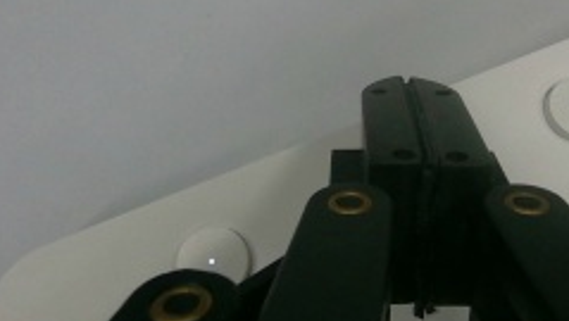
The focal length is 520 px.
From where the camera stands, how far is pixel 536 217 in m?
0.069

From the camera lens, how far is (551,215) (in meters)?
0.069

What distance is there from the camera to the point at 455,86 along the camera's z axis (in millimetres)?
110

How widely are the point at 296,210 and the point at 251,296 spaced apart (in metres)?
0.040

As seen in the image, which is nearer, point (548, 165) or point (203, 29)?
point (548, 165)

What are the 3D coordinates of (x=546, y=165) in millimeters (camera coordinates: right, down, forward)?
(56, 1, 104)

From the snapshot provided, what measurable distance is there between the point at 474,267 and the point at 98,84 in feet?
0.397

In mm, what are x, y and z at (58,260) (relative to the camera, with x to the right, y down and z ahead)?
(-44, 20, 111)

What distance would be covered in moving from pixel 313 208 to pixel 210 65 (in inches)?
3.59

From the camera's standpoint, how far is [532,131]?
0.349 ft

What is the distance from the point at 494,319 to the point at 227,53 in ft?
0.364

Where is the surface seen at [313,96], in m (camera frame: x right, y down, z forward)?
(0.009, -0.018, 0.149)

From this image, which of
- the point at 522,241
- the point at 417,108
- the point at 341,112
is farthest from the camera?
the point at 341,112

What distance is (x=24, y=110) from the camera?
158 millimetres

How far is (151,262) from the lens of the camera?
10.8 centimetres

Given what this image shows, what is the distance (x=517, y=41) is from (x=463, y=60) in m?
0.018

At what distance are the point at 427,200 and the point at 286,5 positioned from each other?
0.098 m

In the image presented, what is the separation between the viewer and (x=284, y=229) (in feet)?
0.352

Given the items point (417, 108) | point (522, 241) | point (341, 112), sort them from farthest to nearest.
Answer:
point (341, 112) > point (417, 108) > point (522, 241)

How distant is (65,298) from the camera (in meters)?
0.108

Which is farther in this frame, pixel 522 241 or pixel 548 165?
pixel 548 165

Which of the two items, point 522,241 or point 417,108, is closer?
point 522,241

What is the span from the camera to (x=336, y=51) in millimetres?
152
